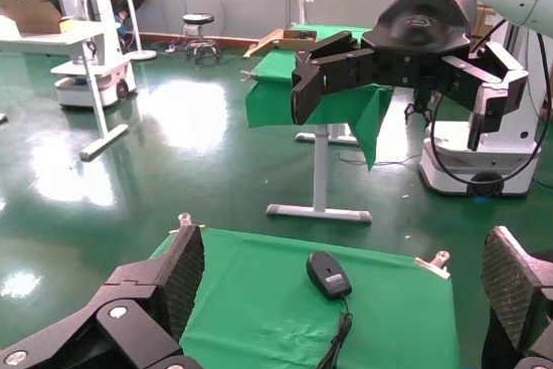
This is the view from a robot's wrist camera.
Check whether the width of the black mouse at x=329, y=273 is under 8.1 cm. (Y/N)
Y
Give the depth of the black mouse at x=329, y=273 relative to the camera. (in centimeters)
about 80.9 cm
